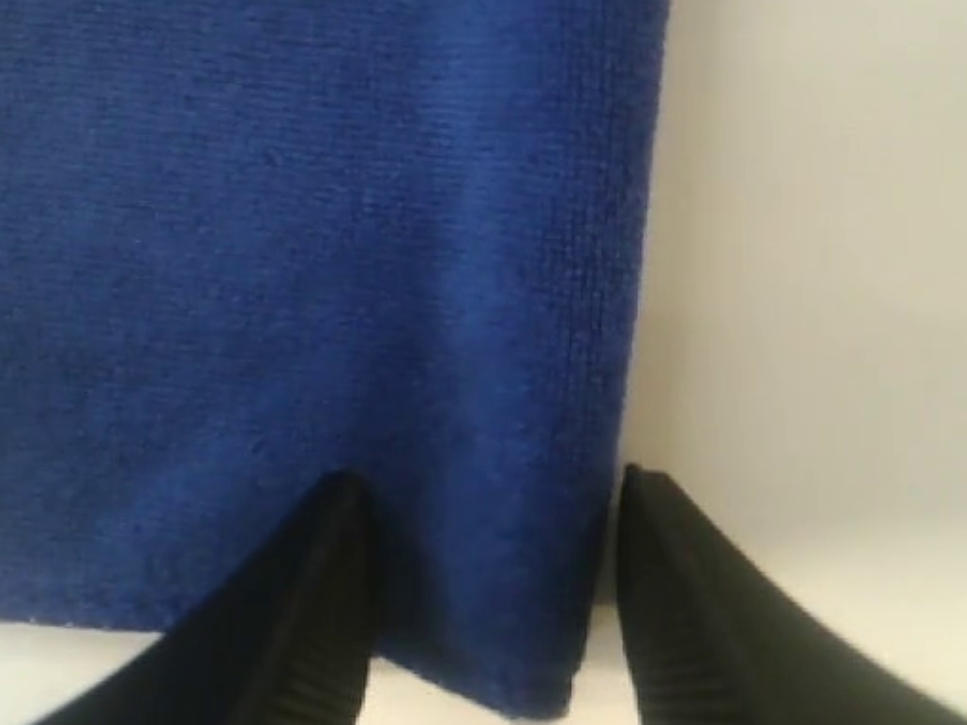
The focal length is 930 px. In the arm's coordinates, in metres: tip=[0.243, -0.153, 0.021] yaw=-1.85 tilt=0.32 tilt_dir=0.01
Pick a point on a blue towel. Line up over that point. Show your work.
Blue towel: at (263, 167)
Where the gripper would land: (493, 539)
Gap right in the image ≈ -0.029 m
Gap up in the image ≈ 0.047 m
Image right, in the arm's axes = (cos(yaw), sin(yaw)) = (cos(-1.85), sin(-1.85)) = (-0.276, -0.961)
Image up, in the arm's axes = (-sin(yaw), cos(yaw)) = (0.961, -0.276)
Move = gap right × image right + gap up × image up = -0.029 × (-0.276, -0.961) + 0.047 × (0.961, -0.276) = (0.053, 0.015) m
Target = tip + move = (0.243, -0.153) + (0.053, 0.015) = (0.296, -0.138) m
Length of the move = √(0.053² + 0.015²) = 0.055 m
Lined up before the move (within 0.02 m)? 0.055 ≥ 0.02, so no
